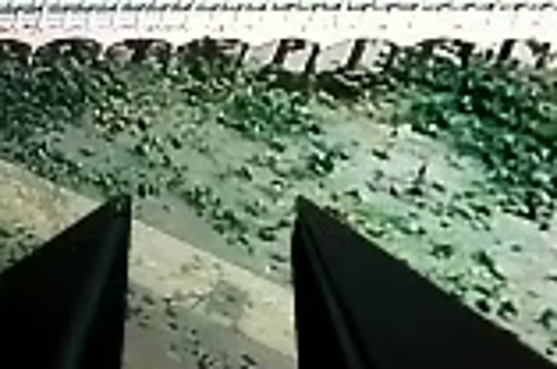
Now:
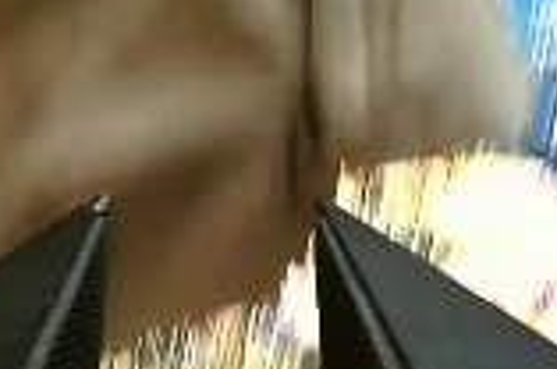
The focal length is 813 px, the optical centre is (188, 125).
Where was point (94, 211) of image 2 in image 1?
on the gripper
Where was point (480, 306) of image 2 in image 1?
on the gripper
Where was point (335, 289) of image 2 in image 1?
on the gripper
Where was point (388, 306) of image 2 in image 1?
on the gripper
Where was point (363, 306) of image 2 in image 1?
on the gripper
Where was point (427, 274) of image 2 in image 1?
on the gripper
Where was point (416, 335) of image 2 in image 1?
on the gripper
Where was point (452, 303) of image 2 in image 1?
on the gripper
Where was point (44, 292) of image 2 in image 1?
on the gripper
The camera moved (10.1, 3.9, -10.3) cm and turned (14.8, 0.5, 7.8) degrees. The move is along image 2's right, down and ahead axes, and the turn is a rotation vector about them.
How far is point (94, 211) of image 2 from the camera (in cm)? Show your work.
In image 1: it moves with the camera, so can't triangulate
Depth by eye ≈ 15.5 cm
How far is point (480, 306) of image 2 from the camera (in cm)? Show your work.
In image 1: it moves with the camera, so can't triangulate
Depth by eye ≈ 11.6 cm
